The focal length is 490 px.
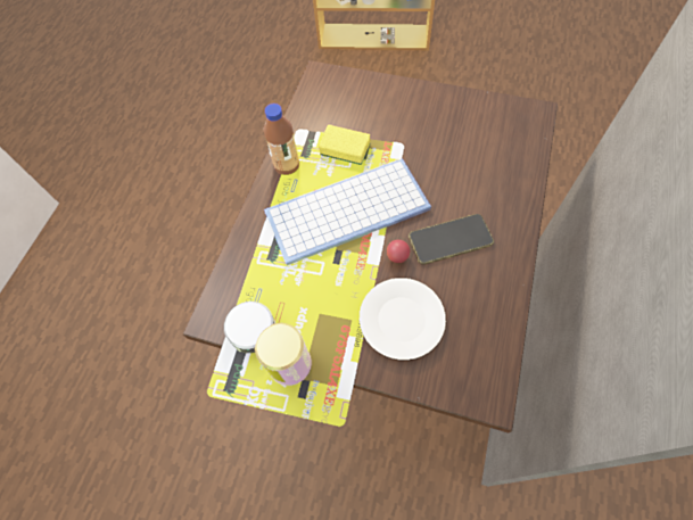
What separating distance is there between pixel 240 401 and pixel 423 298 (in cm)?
35.8

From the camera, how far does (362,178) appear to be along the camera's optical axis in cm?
97.8

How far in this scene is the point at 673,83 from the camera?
2.617 feet

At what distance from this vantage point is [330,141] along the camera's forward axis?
1.01 metres

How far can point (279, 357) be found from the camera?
2.382 feet

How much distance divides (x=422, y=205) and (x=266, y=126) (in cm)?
33.2

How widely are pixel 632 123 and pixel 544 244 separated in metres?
0.56

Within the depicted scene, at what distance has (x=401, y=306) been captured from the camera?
34.06 inches

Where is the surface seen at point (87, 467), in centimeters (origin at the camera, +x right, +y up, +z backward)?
(-86.4, -69.0, -162.5)

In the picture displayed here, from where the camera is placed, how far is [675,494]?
1507 mm

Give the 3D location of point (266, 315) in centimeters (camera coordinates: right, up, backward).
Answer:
(-13.7, -9.6, -83.7)

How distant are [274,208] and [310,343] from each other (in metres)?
0.28

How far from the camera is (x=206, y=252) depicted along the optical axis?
196.8cm

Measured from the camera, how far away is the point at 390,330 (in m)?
0.85

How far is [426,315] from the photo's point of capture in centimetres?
85.4

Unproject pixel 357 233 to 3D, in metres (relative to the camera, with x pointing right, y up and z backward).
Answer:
(0.022, 0.050, -0.924)

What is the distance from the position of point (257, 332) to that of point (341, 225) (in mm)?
259

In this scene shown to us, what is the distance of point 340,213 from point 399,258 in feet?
0.50
